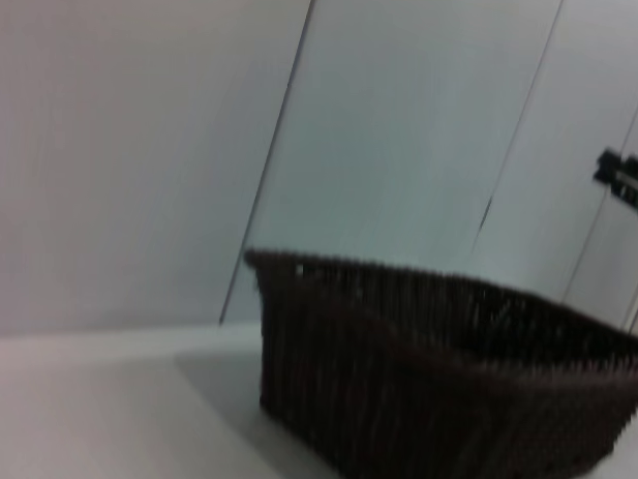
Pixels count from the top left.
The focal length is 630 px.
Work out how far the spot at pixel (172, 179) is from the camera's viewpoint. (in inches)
Roughly 19.2 in.
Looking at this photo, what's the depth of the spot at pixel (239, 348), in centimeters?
The camera is 53.8 cm from the spot at pixel (239, 348).
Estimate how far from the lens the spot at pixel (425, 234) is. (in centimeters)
Somewhere near 74.7 cm.
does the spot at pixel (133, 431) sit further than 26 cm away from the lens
yes
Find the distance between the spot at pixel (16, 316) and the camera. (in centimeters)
It's about 43.6 cm away.
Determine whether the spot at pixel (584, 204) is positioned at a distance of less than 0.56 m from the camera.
no
